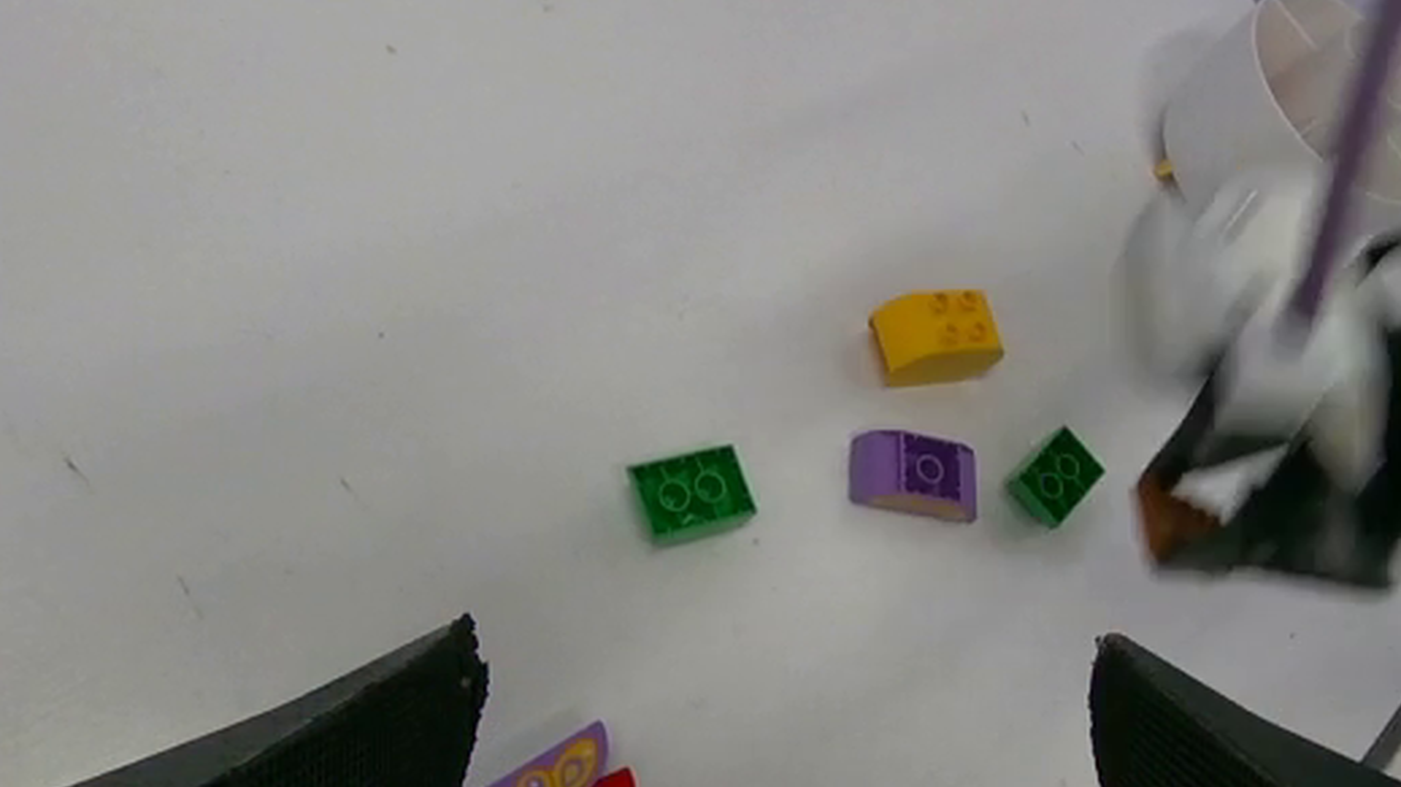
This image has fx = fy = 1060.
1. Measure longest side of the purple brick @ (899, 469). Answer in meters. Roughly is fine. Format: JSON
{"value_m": 0.06}
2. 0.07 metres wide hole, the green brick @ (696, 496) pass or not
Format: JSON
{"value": true}
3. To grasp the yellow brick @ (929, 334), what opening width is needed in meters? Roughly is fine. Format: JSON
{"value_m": 0.04}
